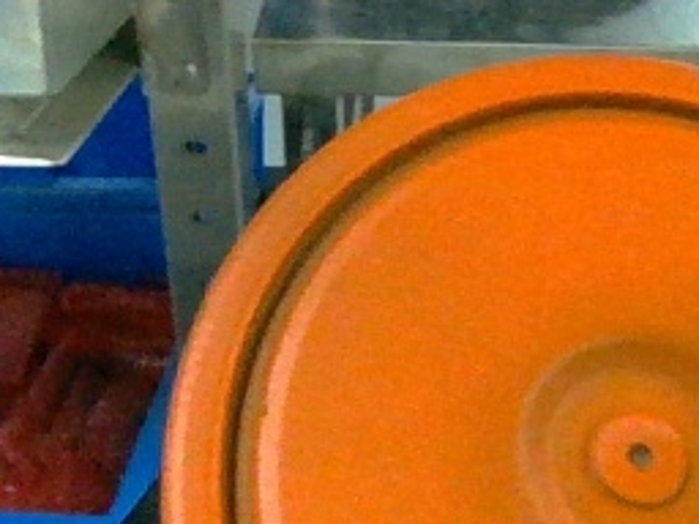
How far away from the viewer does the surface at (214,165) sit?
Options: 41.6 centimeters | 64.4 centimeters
64.4 centimeters
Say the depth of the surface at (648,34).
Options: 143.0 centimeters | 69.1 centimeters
69.1 centimeters
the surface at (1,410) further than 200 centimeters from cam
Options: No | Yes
No
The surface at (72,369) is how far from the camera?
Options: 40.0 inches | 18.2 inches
40.0 inches
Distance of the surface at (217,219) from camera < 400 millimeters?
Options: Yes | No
No
